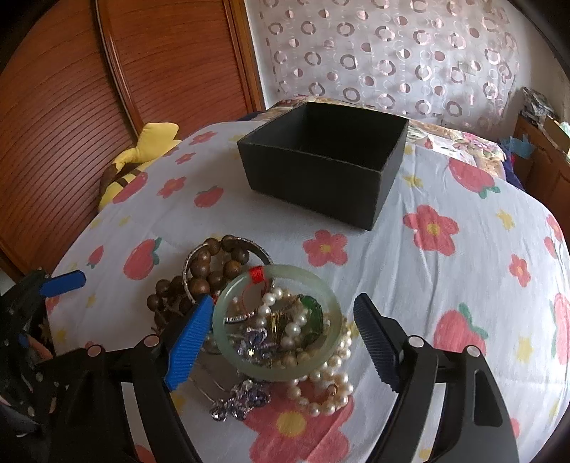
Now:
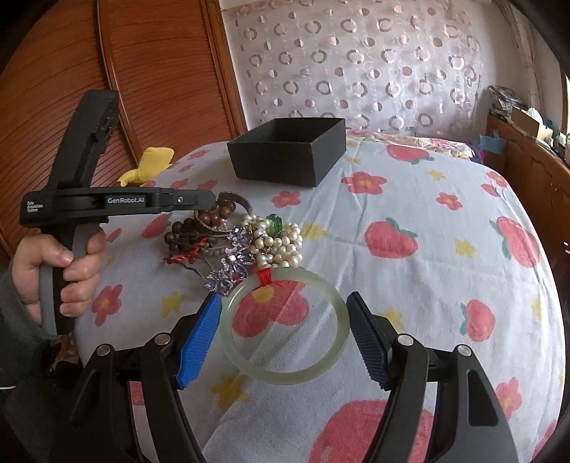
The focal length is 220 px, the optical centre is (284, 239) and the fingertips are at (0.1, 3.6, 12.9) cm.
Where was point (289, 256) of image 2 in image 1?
[333, 380]
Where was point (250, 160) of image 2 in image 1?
[272, 171]
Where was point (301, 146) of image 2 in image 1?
[363, 172]
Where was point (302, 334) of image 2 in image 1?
out of view
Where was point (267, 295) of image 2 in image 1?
[296, 427]
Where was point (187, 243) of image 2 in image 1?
[176, 311]
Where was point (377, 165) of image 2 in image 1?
[443, 194]
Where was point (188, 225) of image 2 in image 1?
[178, 287]
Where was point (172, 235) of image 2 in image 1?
[157, 300]
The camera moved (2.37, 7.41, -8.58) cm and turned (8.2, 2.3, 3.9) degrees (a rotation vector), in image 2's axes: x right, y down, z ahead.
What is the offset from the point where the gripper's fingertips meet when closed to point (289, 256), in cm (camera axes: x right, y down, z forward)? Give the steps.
Match in image 1: (333, 380)
Lens distortion: too large to triangulate
Depth by eye ≈ 16.8 cm
Right of the camera = (x - centre x) * depth / focal length = (289 - 284) * 16.8 / 220 = 0.4 cm
Down from the camera = (y - centre y) * depth / focal length = (256 - 239) * 16.8 / 220 = 1.3 cm
From the fingertips = (right, down, depth) - fingertips = (0.4, 1.3, 16.8) - (0.1, 3.6, 12.9) = (0.3, -2.3, 3.9) cm
Is that point where the fingertips would close? no
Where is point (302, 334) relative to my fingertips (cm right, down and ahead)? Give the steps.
Match in image 1: out of view, so can't triangulate
Depth by eye ≈ 13.1 cm
Right of the camera ≈ 1.2 cm
Down from the camera ≈ 6.0 cm
From the fingertips = (right, down, depth) - fingertips = (1.2, 6.0, 13.1) - (0.1, 3.6, 12.9) = (1.1, 2.4, 0.2) cm
Is that point where the fingertips would close? no
